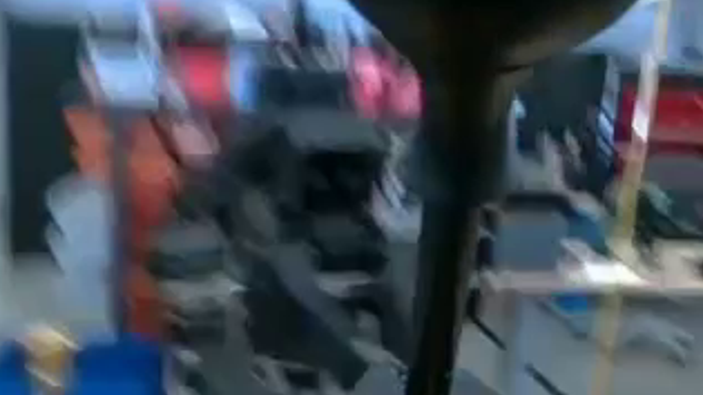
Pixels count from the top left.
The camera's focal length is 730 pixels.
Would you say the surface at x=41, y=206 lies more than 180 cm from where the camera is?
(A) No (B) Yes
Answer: (B) Yes
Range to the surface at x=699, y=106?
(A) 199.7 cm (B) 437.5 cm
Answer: (B) 437.5 cm
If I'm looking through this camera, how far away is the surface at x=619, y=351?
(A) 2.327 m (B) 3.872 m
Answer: (B) 3.872 m
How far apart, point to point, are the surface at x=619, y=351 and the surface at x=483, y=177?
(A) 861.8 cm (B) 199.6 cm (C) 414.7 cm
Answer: (C) 414.7 cm
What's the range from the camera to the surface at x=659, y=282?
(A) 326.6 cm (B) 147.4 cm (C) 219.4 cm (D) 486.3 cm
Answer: (C) 219.4 cm
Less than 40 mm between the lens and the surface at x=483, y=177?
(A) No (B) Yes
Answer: (A) No
